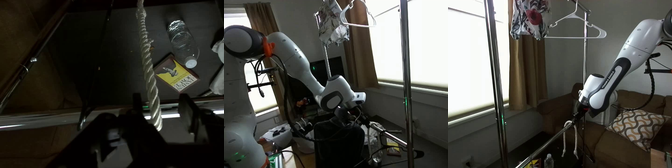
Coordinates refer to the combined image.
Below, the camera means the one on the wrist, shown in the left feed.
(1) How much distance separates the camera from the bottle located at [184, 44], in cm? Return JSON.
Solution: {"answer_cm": 43.6}
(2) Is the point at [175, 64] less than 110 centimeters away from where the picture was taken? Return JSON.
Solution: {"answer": true}
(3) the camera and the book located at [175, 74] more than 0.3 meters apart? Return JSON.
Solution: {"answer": true}
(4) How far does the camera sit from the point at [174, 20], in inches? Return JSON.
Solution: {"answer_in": 20.8}
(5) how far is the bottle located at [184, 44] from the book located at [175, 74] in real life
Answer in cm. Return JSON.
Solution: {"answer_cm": 24.0}
